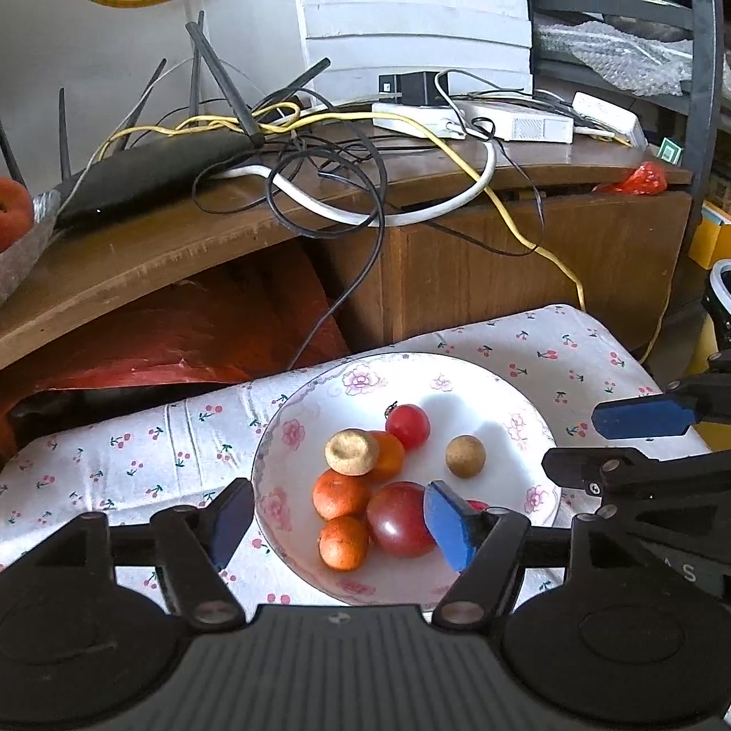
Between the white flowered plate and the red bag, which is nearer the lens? white flowered plate
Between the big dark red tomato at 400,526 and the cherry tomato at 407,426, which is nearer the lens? big dark red tomato
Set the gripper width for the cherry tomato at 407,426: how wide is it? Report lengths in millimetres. 30
